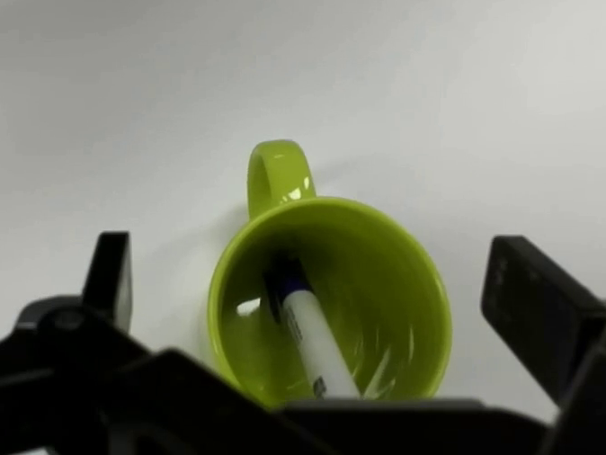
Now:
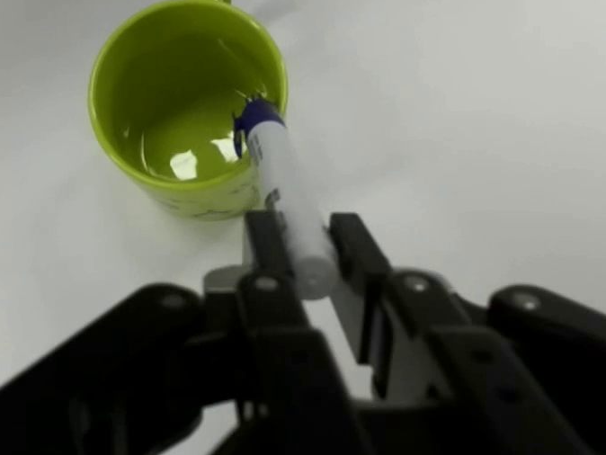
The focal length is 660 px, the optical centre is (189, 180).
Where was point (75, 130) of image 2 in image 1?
hidden
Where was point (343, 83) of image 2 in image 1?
hidden
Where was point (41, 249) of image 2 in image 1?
hidden
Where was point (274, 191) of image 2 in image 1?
moved
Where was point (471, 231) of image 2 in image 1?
hidden
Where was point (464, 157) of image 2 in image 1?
hidden
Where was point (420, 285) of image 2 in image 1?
on the gripper
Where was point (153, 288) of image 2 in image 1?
on the gripper
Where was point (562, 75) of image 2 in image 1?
out of view
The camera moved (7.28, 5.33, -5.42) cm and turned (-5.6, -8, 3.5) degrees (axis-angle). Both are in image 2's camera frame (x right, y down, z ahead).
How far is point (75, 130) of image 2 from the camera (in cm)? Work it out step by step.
Match in image 1: hidden, so can't triangulate
Estimated depth ≈ 38.1 cm
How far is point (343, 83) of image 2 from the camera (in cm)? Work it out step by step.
Match in image 1: hidden, so can't triangulate
Estimated depth ≈ 36.7 cm
